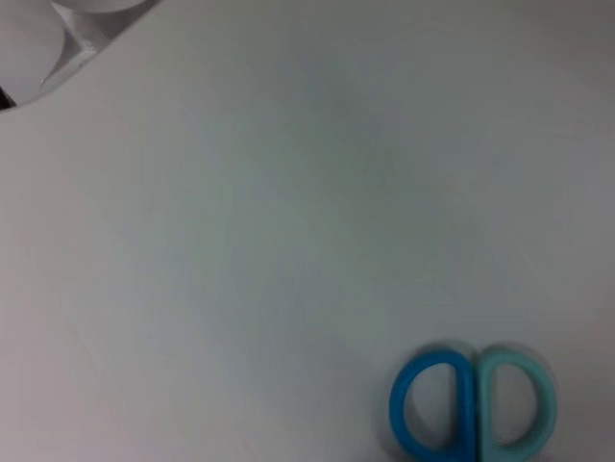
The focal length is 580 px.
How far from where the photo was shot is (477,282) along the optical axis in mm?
191

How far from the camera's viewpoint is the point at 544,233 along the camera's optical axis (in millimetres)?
194

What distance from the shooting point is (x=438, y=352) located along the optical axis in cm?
18.5

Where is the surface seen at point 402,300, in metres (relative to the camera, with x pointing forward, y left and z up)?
(0.189, -0.029, -0.022)

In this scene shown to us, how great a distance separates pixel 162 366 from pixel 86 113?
8.3 cm

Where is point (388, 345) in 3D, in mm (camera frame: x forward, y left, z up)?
(188, -24, -36)

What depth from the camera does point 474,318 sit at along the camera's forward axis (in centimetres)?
19.0

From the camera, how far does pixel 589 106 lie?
19.7 cm

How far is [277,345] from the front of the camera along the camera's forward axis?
0.185 m

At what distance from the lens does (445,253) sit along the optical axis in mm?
191

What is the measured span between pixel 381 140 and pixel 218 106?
5.4cm

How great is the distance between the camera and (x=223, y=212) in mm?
187

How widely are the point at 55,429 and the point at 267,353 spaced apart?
68 mm

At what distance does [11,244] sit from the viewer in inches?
7.14

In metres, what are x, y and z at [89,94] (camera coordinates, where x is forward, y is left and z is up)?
(0.186, 0.071, 0.044)

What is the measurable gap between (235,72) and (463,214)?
8.8 centimetres

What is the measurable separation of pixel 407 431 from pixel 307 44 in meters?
0.127

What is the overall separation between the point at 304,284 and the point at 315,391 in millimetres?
34
